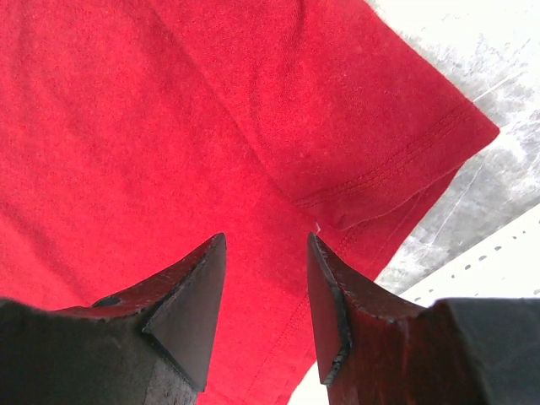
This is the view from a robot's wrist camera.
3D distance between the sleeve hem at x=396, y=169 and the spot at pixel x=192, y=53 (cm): 11.1
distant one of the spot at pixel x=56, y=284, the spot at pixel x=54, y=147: spot at pixel x=56, y=284
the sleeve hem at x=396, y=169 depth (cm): 16.3
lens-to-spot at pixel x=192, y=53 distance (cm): 15.1
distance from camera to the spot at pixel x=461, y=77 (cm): 15.8
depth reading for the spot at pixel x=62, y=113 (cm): 17.4
